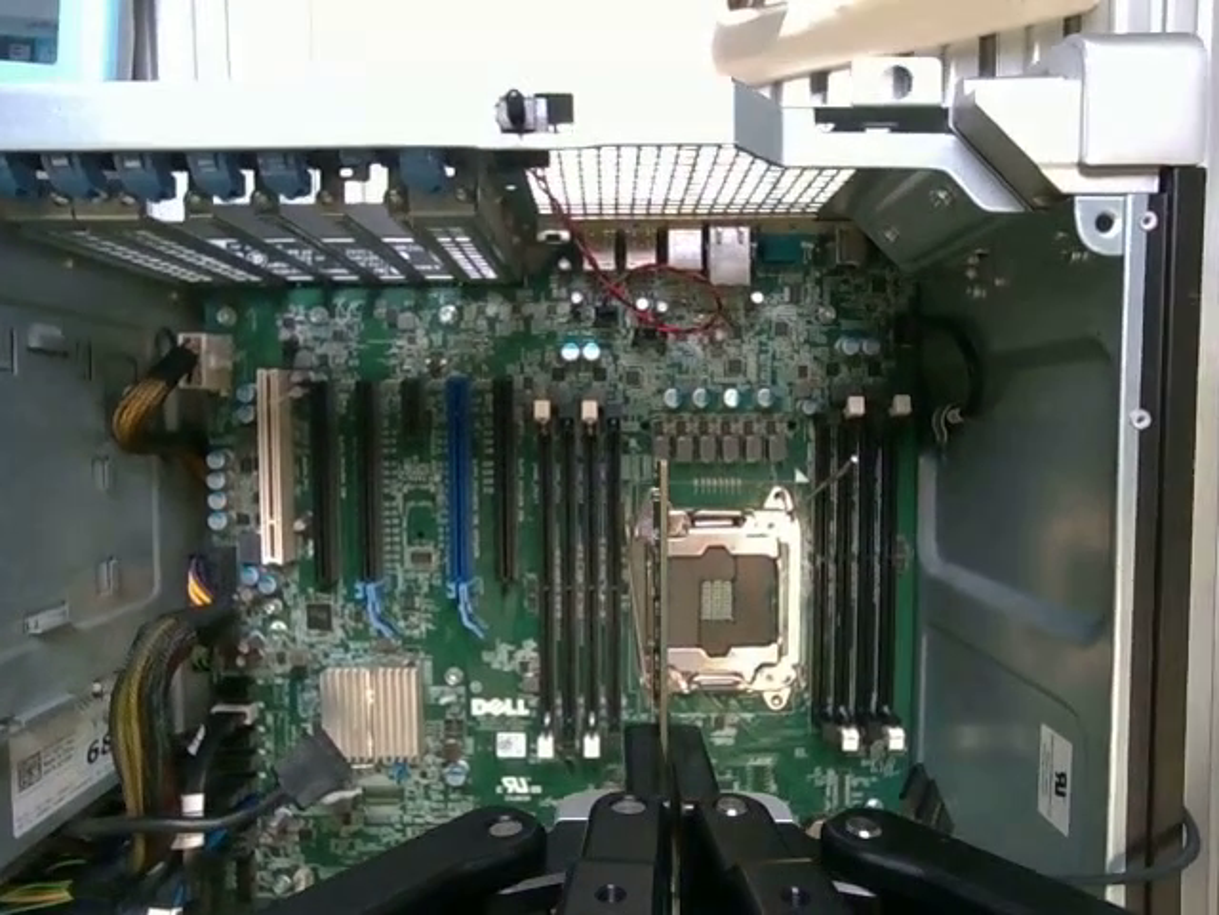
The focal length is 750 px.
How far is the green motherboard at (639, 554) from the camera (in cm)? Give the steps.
Physical size ~ 30.7 cm
Edge pixels: (240, 595), (913, 526)
Size in pixels = sqrt((913 - 240)**2 + (595 - 526)**2) = 677 px
Distance from the camera = focal length * physical size / size in pixels = 750 * 30.7 / 677 = 34.0 cm
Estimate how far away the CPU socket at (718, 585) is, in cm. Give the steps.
Physical size ~ 8.3 cm
Edge pixels: (718, 509), (718, 691)
Size in pixels = 691 - 509 = 182 px
Distance from the camera = focal length * physical size / size in pixels = 750 * 8.3 / 182 = 34.2 cm
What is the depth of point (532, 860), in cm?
9.0
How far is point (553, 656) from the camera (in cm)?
34.4
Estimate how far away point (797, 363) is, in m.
0.340
